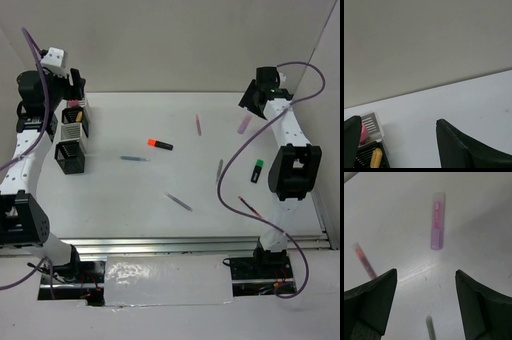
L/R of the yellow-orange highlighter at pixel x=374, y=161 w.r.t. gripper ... left
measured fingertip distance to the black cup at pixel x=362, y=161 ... 33.0 cm
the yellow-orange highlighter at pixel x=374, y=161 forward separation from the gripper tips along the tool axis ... 7.1 cm
